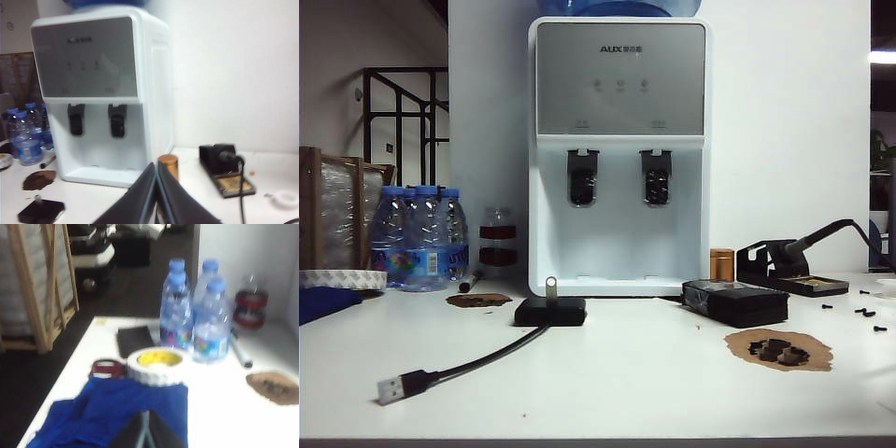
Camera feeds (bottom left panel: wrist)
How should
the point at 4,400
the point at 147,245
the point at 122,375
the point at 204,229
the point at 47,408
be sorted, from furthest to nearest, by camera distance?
the point at 147,245
the point at 4,400
the point at 204,229
the point at 122,375
the point at 47,408

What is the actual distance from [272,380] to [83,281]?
2128mm

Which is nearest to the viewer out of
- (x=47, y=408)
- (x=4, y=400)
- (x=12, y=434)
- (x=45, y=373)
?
(x=47, y=408)

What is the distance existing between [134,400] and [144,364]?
3.80 inches

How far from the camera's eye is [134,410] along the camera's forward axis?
1.580ft

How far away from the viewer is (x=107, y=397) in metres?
0.507

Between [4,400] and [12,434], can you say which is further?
[4,400]

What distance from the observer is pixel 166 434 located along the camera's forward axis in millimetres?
81

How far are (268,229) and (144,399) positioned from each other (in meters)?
0.421

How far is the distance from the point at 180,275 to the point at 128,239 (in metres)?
2.561

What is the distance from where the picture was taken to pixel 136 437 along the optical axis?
0.082 metres

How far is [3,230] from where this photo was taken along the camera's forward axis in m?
1.554

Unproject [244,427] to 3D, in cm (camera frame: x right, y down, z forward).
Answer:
(14.1, 13.6, 47.9)

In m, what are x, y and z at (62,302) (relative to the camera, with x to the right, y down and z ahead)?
(-0.559, -0.215, 2.068)

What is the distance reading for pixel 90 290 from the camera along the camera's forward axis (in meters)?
2.520

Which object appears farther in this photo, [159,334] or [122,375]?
[159,334]

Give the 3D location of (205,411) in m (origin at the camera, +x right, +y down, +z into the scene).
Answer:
(0.090, 0.120, 0.513)

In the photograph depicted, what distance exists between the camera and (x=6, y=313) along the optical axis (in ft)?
5.906

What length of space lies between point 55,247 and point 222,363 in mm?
1631

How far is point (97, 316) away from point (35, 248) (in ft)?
2.169

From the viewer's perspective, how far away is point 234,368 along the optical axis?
61.0 cm

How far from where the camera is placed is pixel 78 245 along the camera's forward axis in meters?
2.470

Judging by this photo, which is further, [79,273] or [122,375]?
[79,273]
